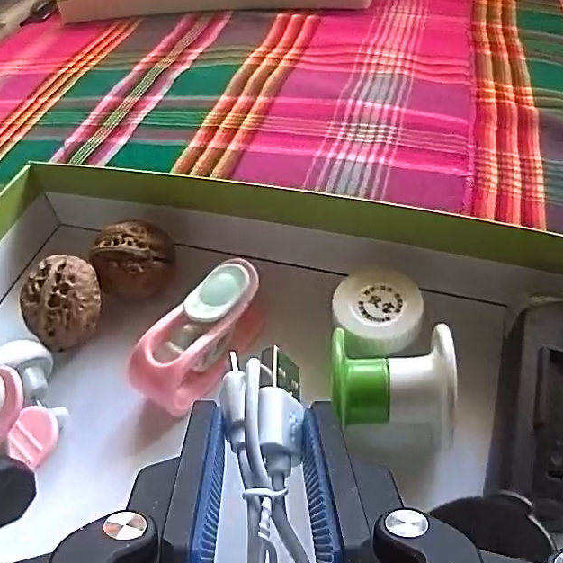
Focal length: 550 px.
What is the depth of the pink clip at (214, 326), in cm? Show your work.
True size ≈ 4.6 cm
Endpoints: (146, 396), (258, 283)
Size in pixels = √((258 - 146)² + (396 - 283)²) = 159 px
Depth = focal length × true size / size in pixels = 550 × 4.6 / 159 = 15.9 cm
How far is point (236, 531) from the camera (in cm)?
13.7
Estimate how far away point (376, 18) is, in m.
0.319
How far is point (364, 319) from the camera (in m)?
0.151
